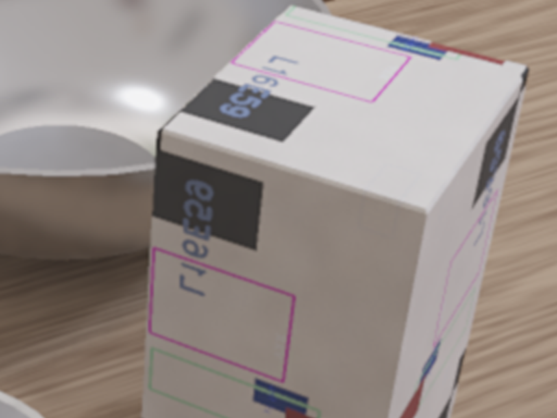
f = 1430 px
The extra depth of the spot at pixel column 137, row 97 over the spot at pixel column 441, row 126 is 245 mm.
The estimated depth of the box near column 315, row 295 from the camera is 335 mm.
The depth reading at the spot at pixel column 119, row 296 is 493 mm.
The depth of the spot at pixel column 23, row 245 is 459 mm.
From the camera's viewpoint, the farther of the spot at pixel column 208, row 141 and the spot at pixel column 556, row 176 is the spot at pixel column 556, row 176.
